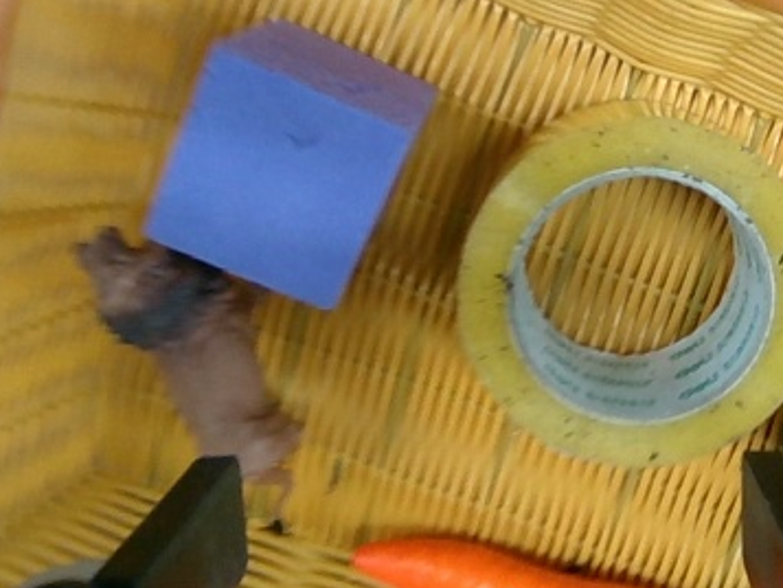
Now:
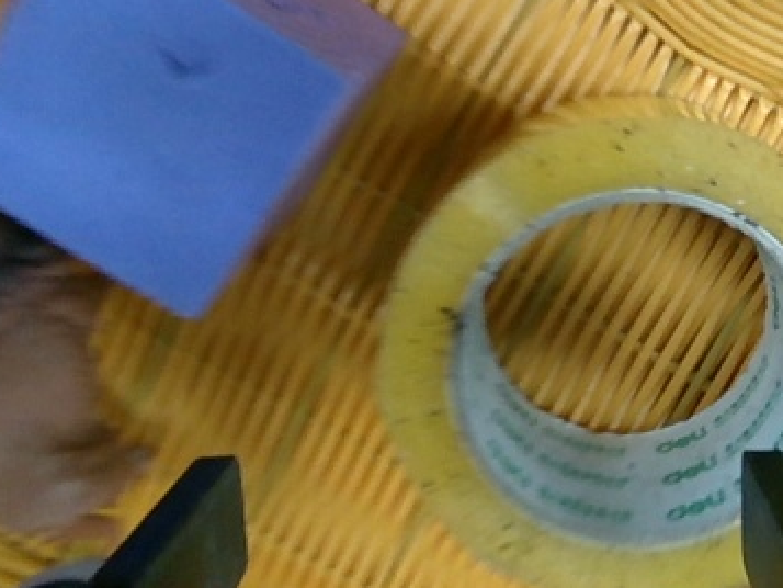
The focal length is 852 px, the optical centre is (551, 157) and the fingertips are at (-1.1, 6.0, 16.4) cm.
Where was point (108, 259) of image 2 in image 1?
[270, 278]
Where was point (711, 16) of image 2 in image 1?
[650, 40]
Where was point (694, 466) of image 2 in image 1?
[696, 362]
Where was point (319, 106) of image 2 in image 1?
[392, 153]
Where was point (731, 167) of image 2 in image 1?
[676, 145]
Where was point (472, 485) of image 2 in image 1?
[539, 395]
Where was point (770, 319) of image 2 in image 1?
[736, 249]
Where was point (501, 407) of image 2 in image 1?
[551, 344]
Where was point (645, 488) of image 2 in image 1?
[663, 383]
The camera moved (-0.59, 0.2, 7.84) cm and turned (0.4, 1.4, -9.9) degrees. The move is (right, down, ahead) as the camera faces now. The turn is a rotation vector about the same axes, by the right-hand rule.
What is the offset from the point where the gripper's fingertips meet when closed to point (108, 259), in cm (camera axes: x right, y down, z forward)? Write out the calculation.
In image 1: (270, 278)
Lens distortion: small
With the camera's turn undone = (270, 278) rotated by (-0.4, -1.4, 9.9) degrees = (229, 233)
Shift in x = 229 - 108 = 121 px
Pixels from centre = 229 - 551 = -322 px
Depth = (focal length · move right - pixels from centre · move ahead) / shift = (852 · (-0.59) - (-322) · 7.84) / 121 = (-502.68 - (-2524.48)) / 121 = 2021.8 / 121 = 16.7 cm
Right of the camera = (x - centre x) · depth / focal length = (108 - 551) · 16.7 / 852 = -8.7 cm
Down from the camera = (y - centre y) · depth / focal length = (259 - 157) · 16.7 / 852 = 2.0 cm
From the fingertips = (right, down, depth) - fingertips = (-8.7, 2.0, 16.7) - (-1.1, 6.0, 16.4) = (-7.6, -4.0, 0.3) cm
Between the fingers? no
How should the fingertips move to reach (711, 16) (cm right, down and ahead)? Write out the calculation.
In image 1: (650, 40)
Lens distortion: small
With the camera's turn undone = (650, 40) rotated by (-0.4, -1.4, 9.9) degrees = (647, 63)
Shift in x = 647 - 711 = -64 px
Pixels from centre = 647 - 551 = 96 px
Depth = (focal length · move right - pixels from centre · move ahead) / shift = (852 · (-0.59) - 96 · 7.84) / (-64) = (-502.68 - 752.64) / (-64) = -1255.32 / (-64) = 19.6 cm
Right of the camera = (x - centre x) · depth / focal length = (711 - 551) · 19.6 / 852 = 3.7 cm
Down from the camera = (y - centre y) · depth / focal length = (16 - 157) · 19.6 / 852 = -3.2 cm
From the fingertips = (right, down, depth) - fingertips = (3.7, -3.2, 19.6) - (-1.1, 6.0, 16.4) = (4.8, -9.2, 3.2) cm
Between the fingers? no
